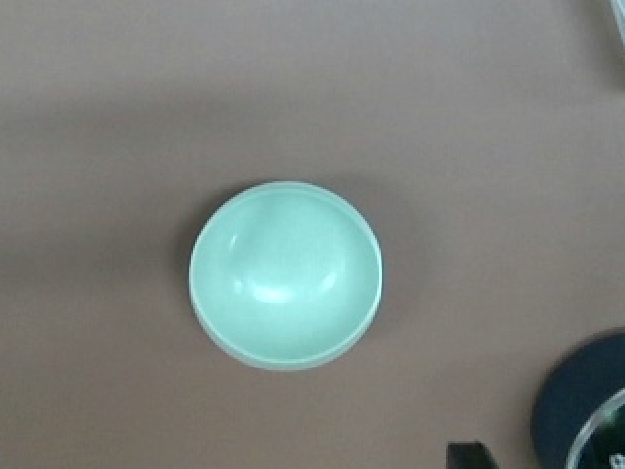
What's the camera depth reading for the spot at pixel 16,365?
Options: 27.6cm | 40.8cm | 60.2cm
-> 60.2cm
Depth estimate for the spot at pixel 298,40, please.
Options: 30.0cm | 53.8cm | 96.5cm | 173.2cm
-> 53.8cm
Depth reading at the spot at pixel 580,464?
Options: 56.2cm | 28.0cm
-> 56.2cm
